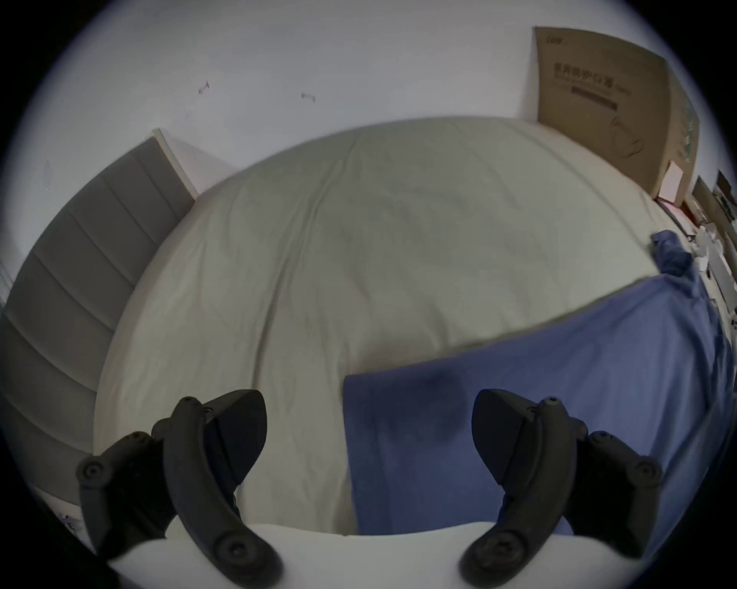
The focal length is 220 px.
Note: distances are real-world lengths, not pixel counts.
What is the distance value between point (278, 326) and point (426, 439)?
0.489 ft

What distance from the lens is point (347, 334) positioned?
0.165m

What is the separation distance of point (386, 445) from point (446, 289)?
12.3 centimetres

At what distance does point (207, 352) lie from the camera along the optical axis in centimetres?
18.4

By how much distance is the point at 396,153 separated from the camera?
372 mm

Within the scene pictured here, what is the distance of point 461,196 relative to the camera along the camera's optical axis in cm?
24.4

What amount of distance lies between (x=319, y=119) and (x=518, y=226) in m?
0.736

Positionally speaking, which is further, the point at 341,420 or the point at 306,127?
the point at 306,127

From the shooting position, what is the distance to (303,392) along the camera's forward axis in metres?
0.144

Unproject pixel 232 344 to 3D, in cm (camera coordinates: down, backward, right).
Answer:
(4.8, -18.4, -13.3)

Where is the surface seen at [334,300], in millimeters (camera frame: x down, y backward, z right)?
(4, -188, -29)

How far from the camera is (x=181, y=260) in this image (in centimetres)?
33.2

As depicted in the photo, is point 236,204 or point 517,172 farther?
point 236,204

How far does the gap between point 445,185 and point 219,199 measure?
0.599m

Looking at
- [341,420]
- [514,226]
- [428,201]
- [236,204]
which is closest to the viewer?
[341,420]

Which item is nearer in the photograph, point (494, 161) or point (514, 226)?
point (514, 226)

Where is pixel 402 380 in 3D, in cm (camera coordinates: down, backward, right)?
(5.4, -13.1, 2.2)

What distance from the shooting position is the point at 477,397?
0.097 m

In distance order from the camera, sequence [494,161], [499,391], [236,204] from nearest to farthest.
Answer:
[499,391]
[494,161]
[236,204]

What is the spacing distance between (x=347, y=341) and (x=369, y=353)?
2.0 cm

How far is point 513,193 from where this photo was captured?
0.763ft

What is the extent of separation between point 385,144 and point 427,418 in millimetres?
522

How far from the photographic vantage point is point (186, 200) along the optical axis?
1.995 ft
